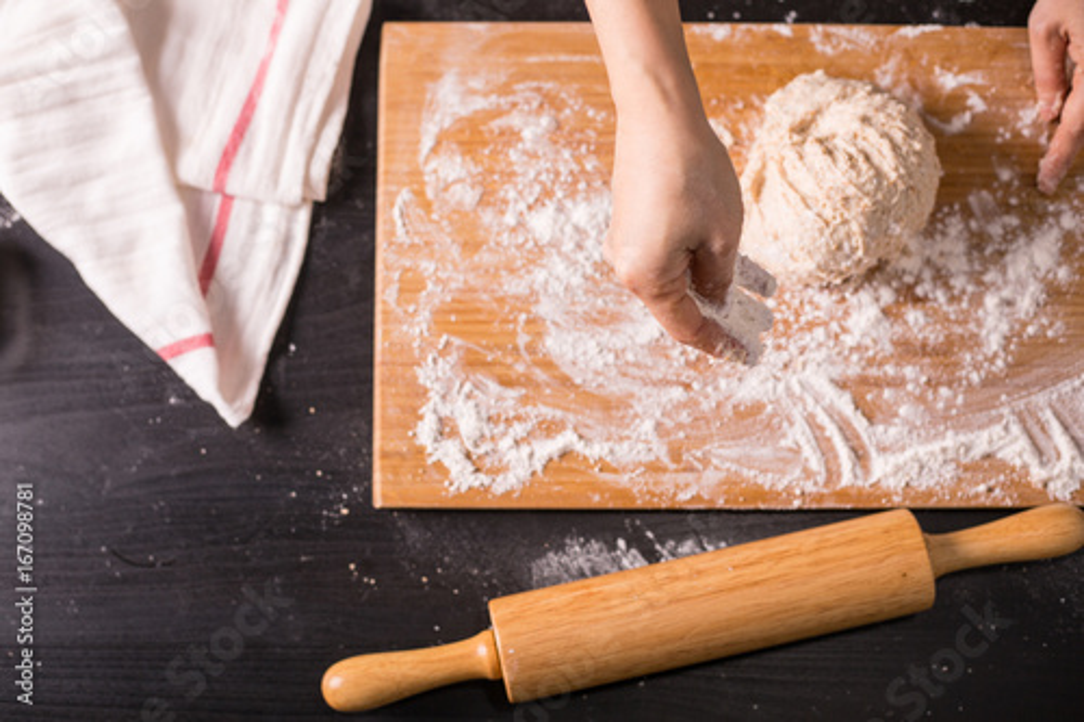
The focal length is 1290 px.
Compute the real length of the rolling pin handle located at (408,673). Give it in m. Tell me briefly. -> I'd say 0.109 meters.
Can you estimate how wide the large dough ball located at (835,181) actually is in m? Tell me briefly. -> About 0.132 meters across.
